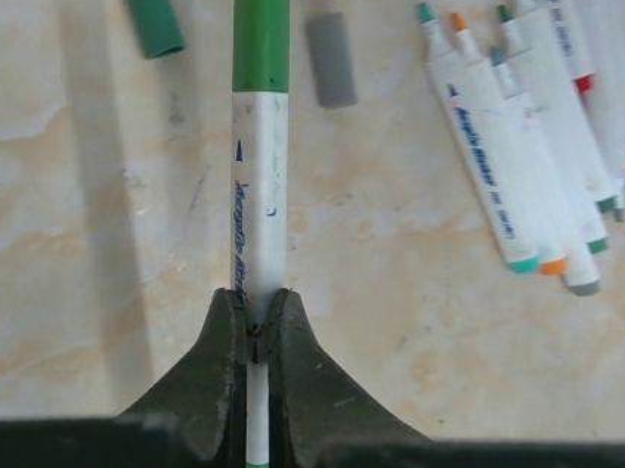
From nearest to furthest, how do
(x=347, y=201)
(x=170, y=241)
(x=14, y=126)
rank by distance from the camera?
(x=14, y=126)
(x=170, y=241)
(x=347, y=201)

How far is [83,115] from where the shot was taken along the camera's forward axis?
0.582ft

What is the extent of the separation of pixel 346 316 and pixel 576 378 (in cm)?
12.5

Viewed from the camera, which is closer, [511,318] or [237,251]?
[237,251]

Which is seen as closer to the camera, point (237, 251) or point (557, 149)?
point (237, 251)

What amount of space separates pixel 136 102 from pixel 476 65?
0.427ft

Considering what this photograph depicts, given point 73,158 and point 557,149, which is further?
point 557,149

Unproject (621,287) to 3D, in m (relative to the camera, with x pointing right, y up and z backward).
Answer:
(0.140, -0.024, -0.302)

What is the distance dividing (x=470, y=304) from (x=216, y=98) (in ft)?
0.419

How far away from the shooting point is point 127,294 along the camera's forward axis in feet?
0.603

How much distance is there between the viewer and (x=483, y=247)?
0.258 m

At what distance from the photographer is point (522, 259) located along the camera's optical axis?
0.852 ft

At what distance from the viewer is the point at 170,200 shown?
19.1 cm

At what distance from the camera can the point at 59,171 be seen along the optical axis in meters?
0.174

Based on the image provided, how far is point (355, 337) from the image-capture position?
8.88 inches

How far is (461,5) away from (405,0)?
1.11 inches

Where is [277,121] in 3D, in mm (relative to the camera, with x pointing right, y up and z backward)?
(-8, 24, -137)

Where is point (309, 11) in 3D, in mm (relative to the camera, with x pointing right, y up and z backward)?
(-1, 76, -217)

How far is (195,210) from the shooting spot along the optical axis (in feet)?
0.640

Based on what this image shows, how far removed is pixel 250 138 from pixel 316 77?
90 mm

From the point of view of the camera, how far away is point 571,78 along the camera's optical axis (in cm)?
26.9

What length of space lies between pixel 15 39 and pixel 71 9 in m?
0.018

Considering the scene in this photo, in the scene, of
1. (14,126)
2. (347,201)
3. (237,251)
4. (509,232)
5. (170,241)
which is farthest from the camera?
(509,232)
